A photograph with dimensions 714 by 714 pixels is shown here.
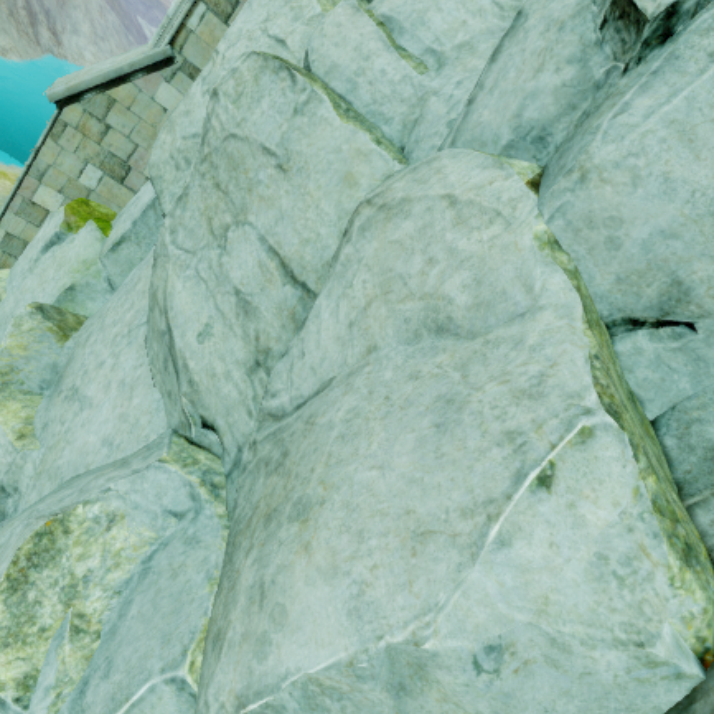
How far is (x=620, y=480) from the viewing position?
141cm

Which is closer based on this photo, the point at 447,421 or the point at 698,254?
the point at 447,421

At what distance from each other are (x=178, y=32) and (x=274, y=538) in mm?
8903

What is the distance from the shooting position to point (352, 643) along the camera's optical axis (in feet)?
4.64

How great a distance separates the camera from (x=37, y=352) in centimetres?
579

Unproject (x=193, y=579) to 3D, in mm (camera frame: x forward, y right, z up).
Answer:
(2970, -950, -1282)

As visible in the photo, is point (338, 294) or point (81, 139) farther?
point (81, 139)

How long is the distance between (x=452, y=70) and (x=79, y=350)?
4.73 metres

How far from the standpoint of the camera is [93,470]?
13.9 feet

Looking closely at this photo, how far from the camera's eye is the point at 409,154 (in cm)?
296

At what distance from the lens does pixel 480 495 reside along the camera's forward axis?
4.68 feet

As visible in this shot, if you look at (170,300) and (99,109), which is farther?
(99,109)

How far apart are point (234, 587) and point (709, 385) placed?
6.03 feet

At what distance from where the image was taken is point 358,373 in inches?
90.1

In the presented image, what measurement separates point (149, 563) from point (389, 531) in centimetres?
243

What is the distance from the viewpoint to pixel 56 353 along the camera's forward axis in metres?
5.87

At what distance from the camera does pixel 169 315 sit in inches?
154

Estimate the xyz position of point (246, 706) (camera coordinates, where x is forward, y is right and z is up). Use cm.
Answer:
(150, -32, -101)

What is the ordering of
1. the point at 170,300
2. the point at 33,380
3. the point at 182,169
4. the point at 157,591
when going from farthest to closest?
the point at 33,380
the point at 182,169
the point at 170,300
the point at 157,591

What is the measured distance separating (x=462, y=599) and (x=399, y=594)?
0.56ft

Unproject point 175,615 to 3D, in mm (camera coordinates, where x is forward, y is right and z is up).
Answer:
(2795, -995, -1408)

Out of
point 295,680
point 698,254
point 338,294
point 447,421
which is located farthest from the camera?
point 338,294

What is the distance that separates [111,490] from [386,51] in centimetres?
331
